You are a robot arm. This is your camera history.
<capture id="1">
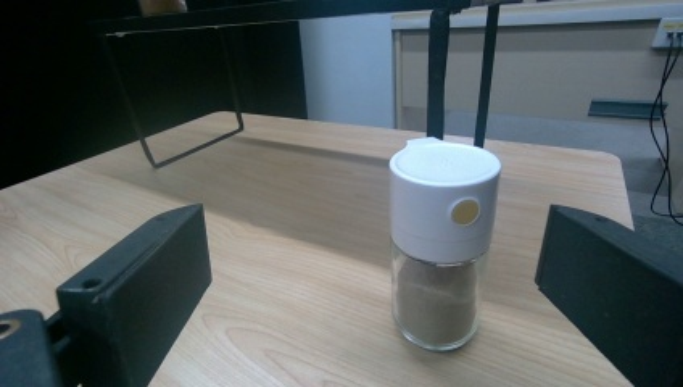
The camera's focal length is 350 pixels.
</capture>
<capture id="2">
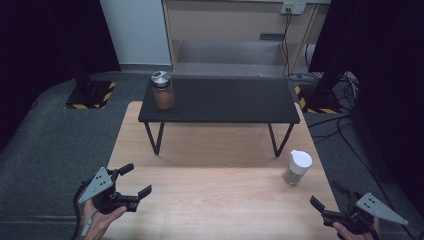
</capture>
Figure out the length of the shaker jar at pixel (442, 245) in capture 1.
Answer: 6.6 in.
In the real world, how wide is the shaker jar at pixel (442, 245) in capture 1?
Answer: 2.6 in.
